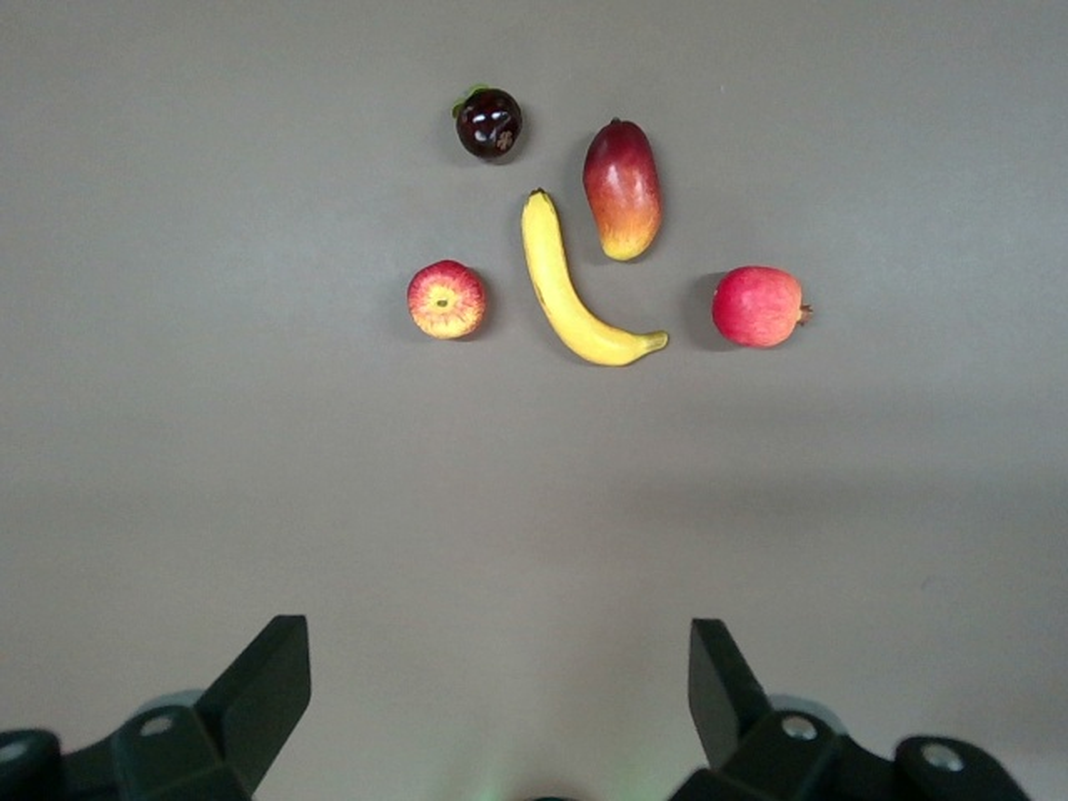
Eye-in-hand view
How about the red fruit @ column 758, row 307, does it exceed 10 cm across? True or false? false
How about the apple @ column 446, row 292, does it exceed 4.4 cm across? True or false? true
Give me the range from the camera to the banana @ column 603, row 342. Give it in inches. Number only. 24.2
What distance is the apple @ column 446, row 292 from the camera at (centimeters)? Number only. 58.6
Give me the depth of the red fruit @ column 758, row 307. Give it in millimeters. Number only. 565
